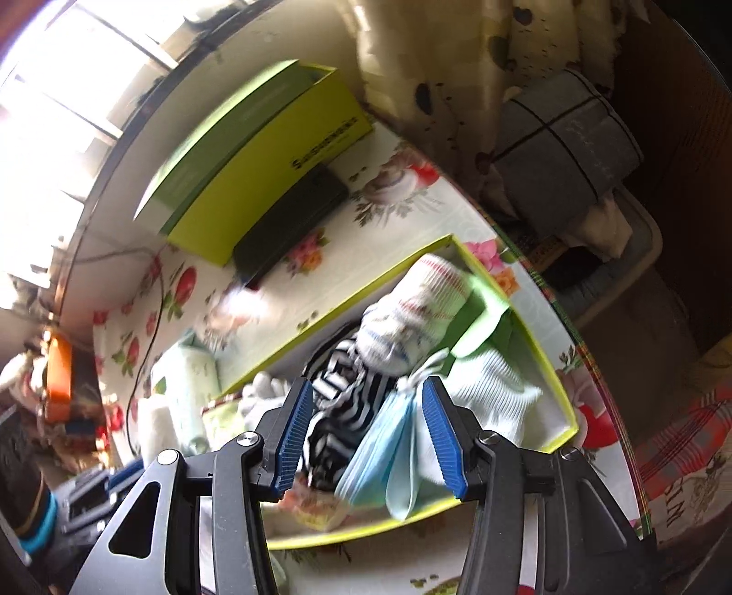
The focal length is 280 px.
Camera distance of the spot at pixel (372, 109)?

Approximately 301 millimetres.

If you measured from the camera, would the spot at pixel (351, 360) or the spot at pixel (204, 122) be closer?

The spot at pixel (351, 360).

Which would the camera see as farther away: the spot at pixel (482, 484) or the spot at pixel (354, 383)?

The spot at pixel (354, 383).

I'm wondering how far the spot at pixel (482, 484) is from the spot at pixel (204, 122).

Approximately 403 millimetres.

